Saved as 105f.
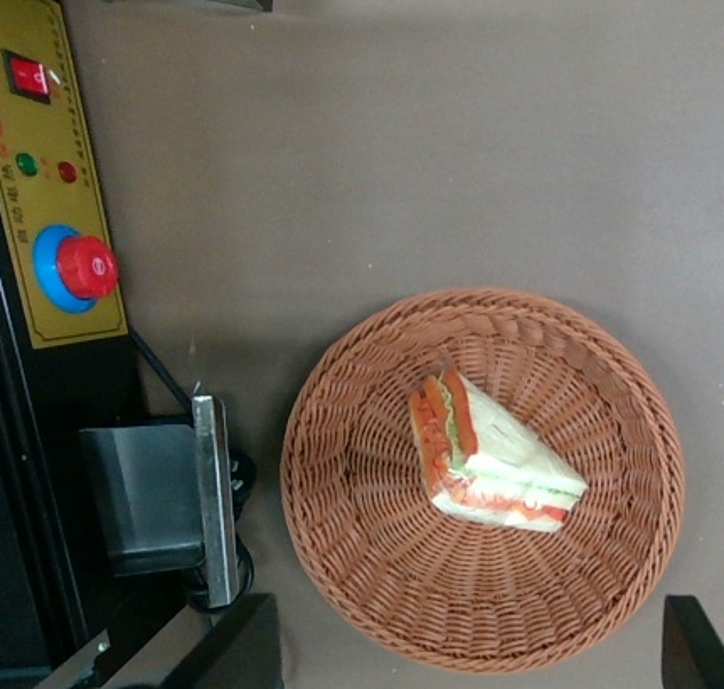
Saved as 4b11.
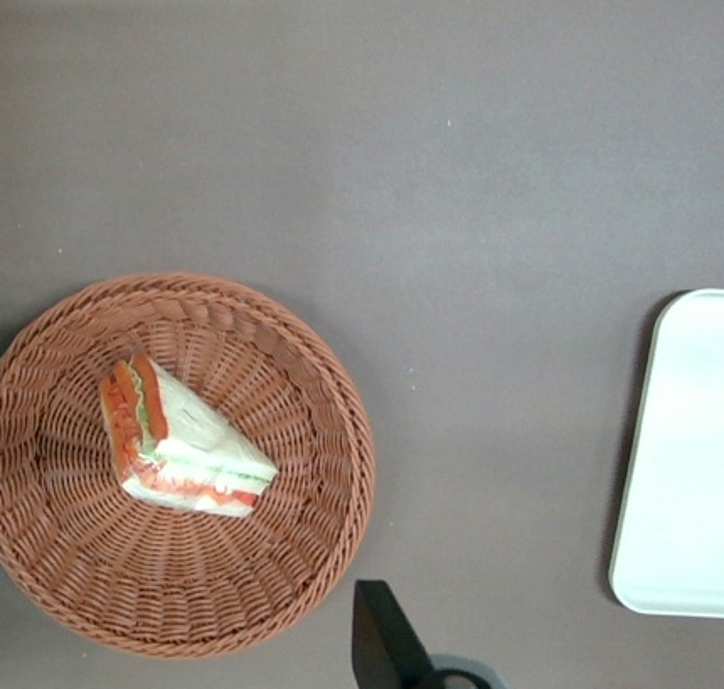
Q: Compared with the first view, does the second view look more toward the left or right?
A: right
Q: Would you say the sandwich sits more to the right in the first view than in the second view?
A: yes
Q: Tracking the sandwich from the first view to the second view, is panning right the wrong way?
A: yes
